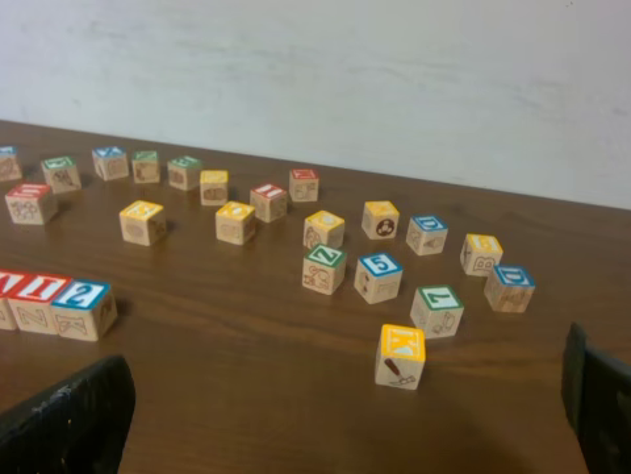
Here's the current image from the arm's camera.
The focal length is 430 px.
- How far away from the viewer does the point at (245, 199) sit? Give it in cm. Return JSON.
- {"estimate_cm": 51.4}
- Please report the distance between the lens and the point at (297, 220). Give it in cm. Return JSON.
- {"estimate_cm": 47.8}
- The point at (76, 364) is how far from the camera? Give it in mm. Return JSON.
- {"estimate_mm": 296}
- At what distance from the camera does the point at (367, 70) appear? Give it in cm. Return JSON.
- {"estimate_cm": 55.5}
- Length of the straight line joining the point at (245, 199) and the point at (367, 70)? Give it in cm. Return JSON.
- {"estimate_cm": 23.4}
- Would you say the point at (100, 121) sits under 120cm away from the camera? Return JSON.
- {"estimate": true}
